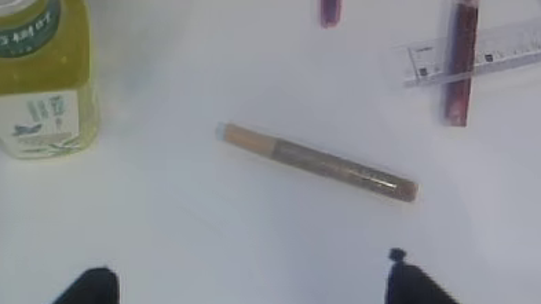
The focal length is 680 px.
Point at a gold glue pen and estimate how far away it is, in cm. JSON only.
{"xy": [284, 152], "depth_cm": 42.6}
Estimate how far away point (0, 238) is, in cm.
39.1
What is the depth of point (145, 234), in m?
0.406
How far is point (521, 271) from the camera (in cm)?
44.3
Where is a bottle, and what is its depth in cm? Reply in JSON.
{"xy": [14, 21], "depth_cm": 23.8}
